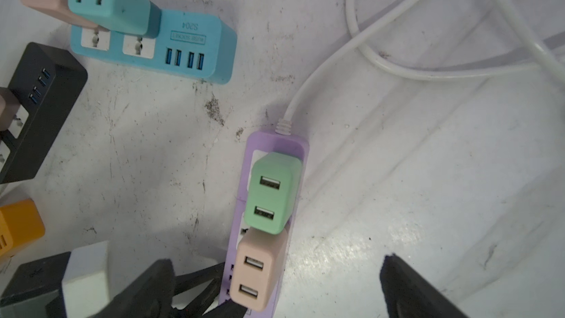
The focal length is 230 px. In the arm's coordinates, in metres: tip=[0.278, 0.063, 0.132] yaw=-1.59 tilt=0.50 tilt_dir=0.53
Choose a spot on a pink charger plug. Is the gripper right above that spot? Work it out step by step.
Pink charger plug: pixel (257, 271)
Where the gripper would land: (307, 191)
Gap right in the image ≈ -0.022 m
Gap up in the image ≈ -0.031 m
Image right, in the arm's axes = (cos(yaw), sin(yaw)) = (cos(-1.59), sin(-1.59)) = (-0.019, -1.000)
Image up, in the arm's axes = (-sin(yaw), cos(yaw)) = (1.000, -0.019)
Move = gap right × image right + gap up × image up = -0.022 × (-0.019, -1.000) + (-0.031) × (1.000, -0.019) = (-0.031, 0.023) m
New position = tip + move = (0.278, 0.063) + (-0.031, 0.023) = (0.247, 0.086) m
Distance to move = √((-0.031)² + 0.023²) = 0.039 m
Lined up (within 0.02 m)? 0.039 ≥ 0.02, so no
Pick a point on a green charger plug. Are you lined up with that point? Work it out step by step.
Green charger plug: pixel (272, 198)
Where the gripper would land: (307, 191)
Gap right in the image ≈ -0.014 m
Gap up in the image ≈ 0.012 m, ignoring height (the point only appears below the landing spot because of the viewpoint)
Image right, in the arm's axes = (cos(yaw), sin(yaw)) = (cos(-1.59), sin(-1.59)) = (-0.019, -1.000)
Image up, in the arm's axes = (-sin(yaw), cos(yaw)) = (1.000, -0.019)
Move = gap right × image right + gap up × image up = -0.014 × (-0.019, -1.000) + 0.012 × (1.000, -0.019) = (0.012, 0.014) m
New position = tip + move = (0.278, 0.063) + (0.012, 0.014) = (0.290, 0.077) m
Distance to move = √(0.012² + 0.014²) = 0.018 m
Lined up (within 0.02 m)? 0.018 < 0.02, so yes
